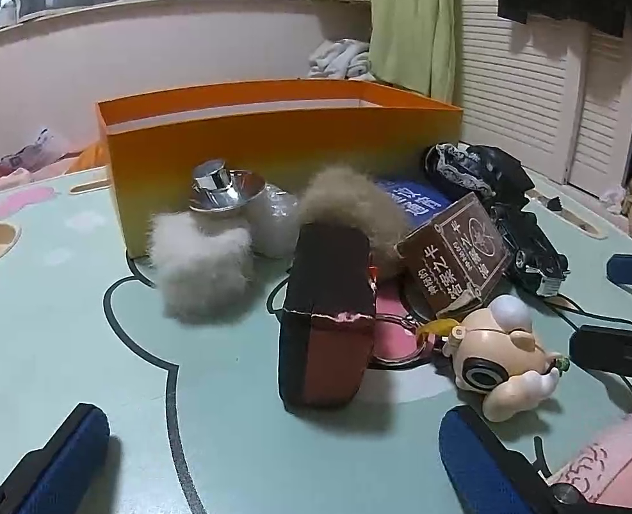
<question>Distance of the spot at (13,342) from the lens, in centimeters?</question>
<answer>Approximately 13.2 centimeters.</answer>
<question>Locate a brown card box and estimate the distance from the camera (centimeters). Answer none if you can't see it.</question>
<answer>(456,251), 16.0 centimeters</answer>
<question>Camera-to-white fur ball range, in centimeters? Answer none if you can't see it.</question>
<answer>Roughly 15.1 centimeters from the viewpoint.</answer>
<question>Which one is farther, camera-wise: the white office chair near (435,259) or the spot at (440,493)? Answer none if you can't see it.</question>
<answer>none</answer>
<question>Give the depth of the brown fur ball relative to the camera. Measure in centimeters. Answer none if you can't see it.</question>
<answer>Estimated at 17.0 centimeters.</answer>
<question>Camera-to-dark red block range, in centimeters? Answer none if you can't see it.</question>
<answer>Close to 10.5 centimeters.</answer>
